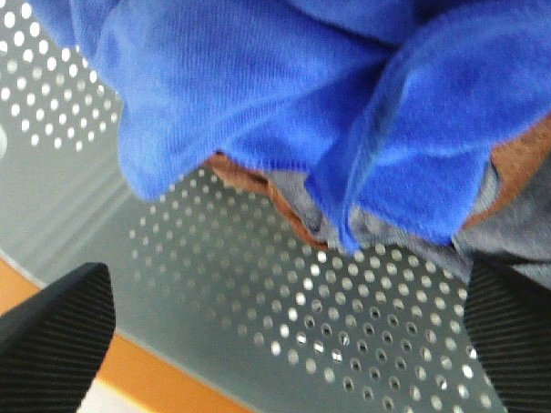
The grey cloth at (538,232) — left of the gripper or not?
no
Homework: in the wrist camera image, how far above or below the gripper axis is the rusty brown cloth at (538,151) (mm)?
17 millimeters up.
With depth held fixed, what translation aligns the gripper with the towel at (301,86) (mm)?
Jog 5 millimeters to the right and 46 millimeters up.
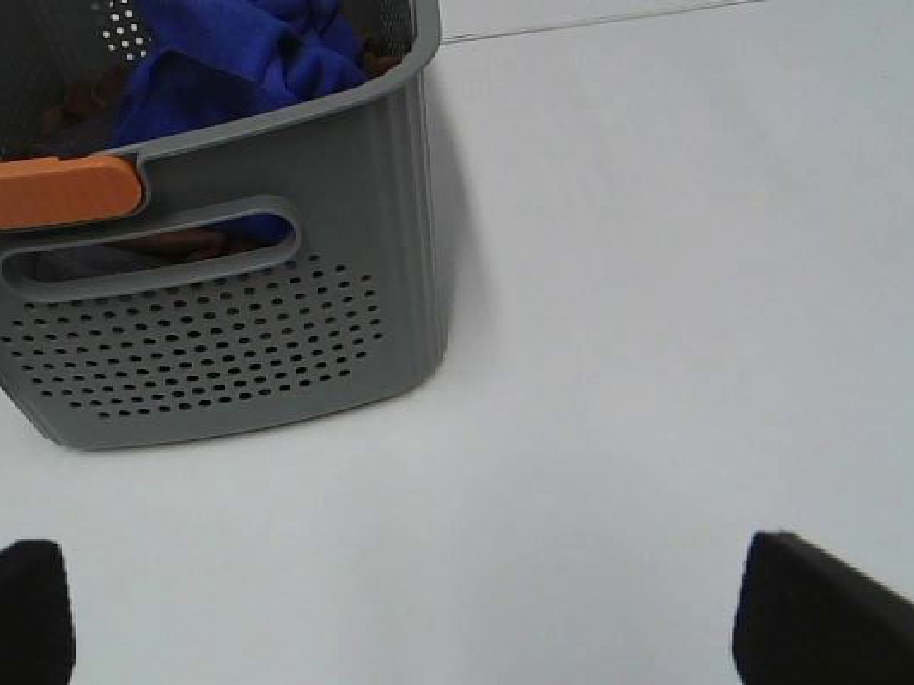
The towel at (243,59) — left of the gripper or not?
yes
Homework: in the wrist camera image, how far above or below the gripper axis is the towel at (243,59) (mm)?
68 millimeters up.
